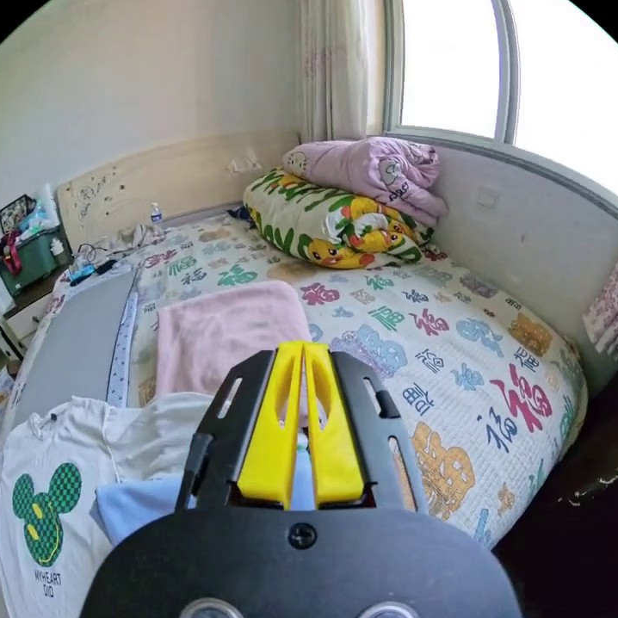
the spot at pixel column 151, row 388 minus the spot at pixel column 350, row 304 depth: -366 millimetres
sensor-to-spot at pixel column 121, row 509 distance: 202 millimetres
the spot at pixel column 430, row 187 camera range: 1295 millimetres
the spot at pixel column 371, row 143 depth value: 1006 millimetres
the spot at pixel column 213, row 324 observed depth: 618 millimetres
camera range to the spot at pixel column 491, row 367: 676 millimetres
